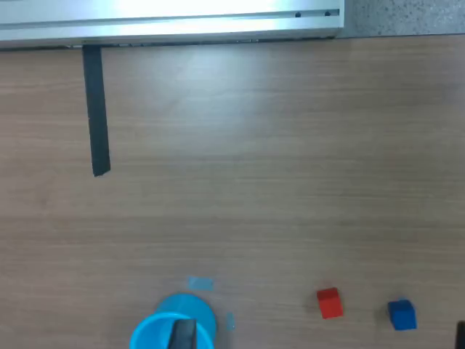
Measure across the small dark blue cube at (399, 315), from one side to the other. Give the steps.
True size ≈ 2.8 cm
Opposite edges: (390, 317), (414, 313)
Size in pixels = sqrt((414 - 390)^2 + (317 - 313)^2) = 24 px
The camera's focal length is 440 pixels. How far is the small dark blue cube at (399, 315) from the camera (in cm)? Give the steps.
Depth = focal length * true size / size in pixels = 440 * 2.8 / 24 = 51.3 cm
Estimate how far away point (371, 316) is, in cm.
55.8
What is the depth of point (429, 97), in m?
0.51
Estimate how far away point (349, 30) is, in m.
1.18
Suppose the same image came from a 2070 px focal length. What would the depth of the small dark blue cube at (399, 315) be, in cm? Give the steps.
Depth = focal length * true size / size in pixels = 2070 * 2.8 / 24 = 241.5 cm
